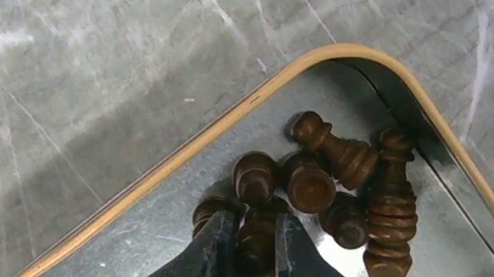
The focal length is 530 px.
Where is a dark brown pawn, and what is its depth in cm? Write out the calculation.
Position in the image: (353, 158)
Opposite edges: (299, 118), (368, 175)
Size in the image = √((368 − 299)² + (175 − 118)²) = 89 px
Physical size ≈ 2.8 cm
Distance = focal length × physical size ÷ size in the image = 530 × 2.8 ÷ 89 = 16.7 cm
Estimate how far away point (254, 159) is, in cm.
17.1
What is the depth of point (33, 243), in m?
0.187
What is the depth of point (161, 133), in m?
0.182
